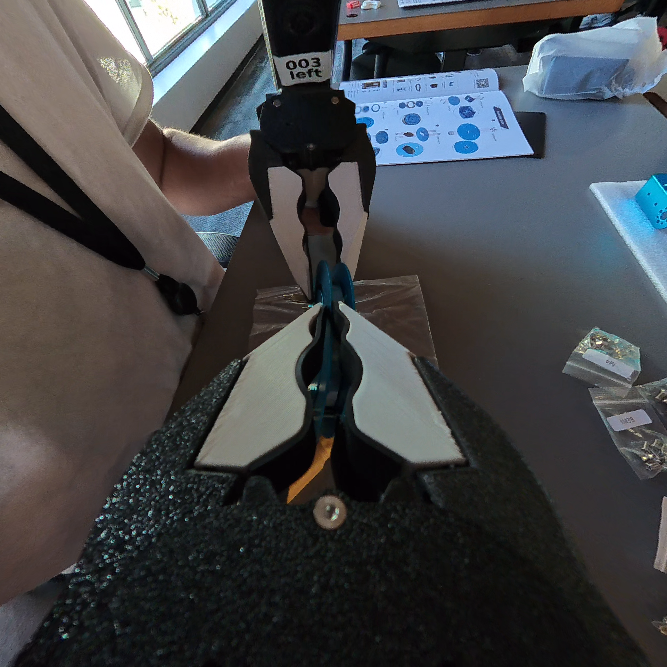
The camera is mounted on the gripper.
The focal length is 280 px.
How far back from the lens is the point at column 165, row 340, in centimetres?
25.5 cm
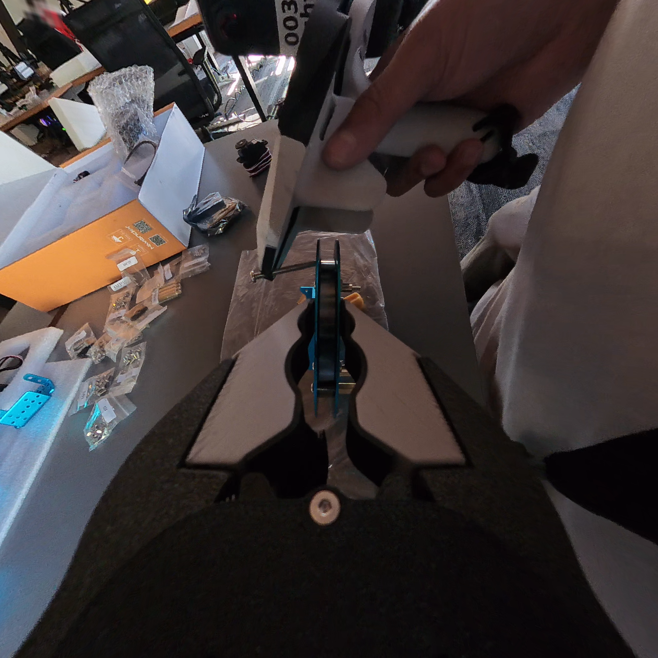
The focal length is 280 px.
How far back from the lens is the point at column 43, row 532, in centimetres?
25.6 cm
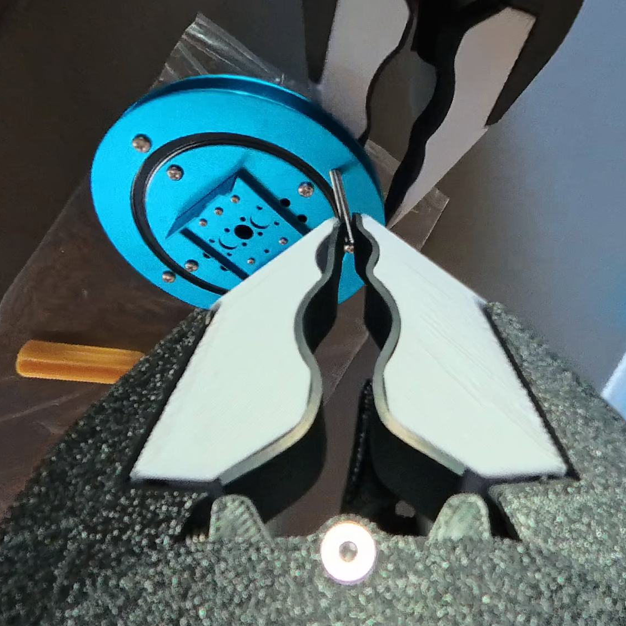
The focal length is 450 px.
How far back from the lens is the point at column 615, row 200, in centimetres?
31.0 cm
